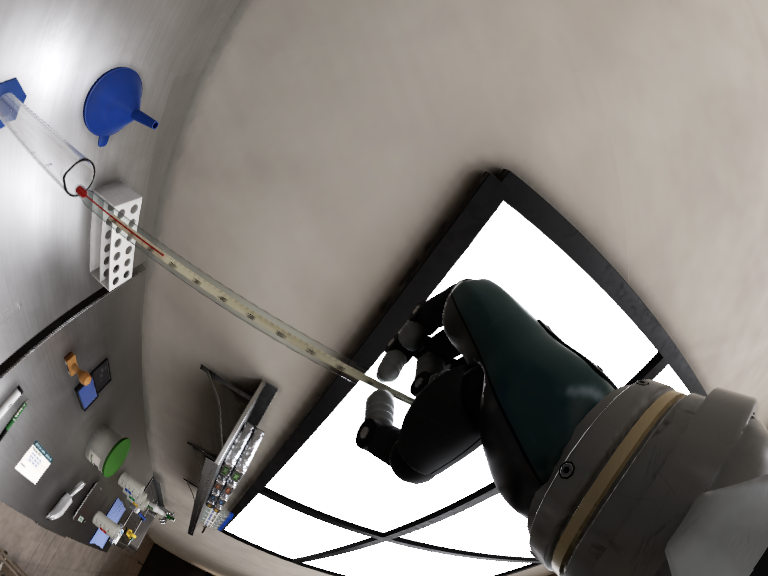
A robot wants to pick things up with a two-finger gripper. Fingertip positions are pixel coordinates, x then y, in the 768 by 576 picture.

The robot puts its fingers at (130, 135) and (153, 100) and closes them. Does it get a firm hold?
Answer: Yes

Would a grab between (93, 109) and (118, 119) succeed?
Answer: No

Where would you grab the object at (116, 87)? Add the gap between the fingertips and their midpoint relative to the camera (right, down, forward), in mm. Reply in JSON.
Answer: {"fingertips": [[130, 129], [148, 101]], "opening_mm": 45, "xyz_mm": [-334, -236, 284]}

